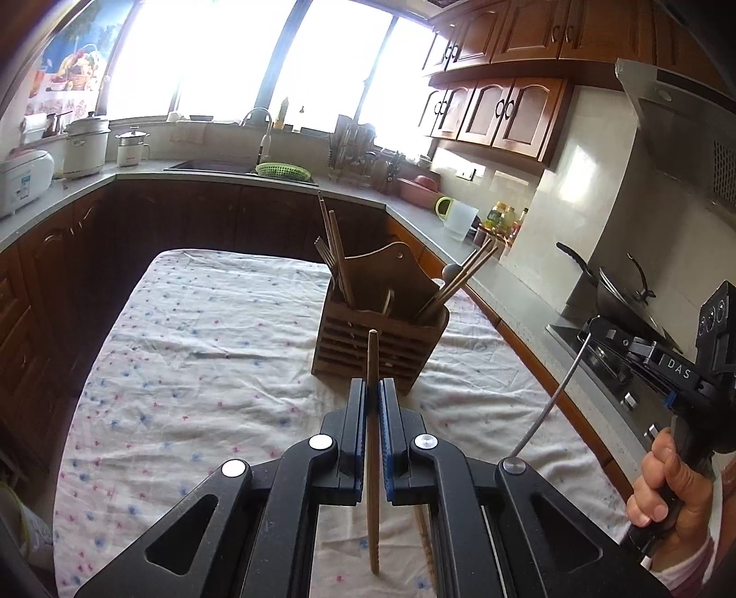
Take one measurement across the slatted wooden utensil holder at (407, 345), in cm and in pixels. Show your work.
Physical span ≈ 15.4 cm
Opposite edges: (325, 301), (445, 326)
Span in pixels = √((445 - 325)² + (326 - 301)²) = 123 px
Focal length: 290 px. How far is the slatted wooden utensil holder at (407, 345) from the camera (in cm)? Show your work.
Depth = focal length × physical span / span in pixels = 290 × 15.4 / 123 = 36.3 cm
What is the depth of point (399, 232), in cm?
127.1
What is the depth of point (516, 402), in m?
0.440
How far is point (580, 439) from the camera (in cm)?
37.4
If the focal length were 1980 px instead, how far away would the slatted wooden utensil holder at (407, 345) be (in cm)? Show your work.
Depth = focal length × physical span / span in pixels = 1980 × 15.4 / 123 = 247.9 cm
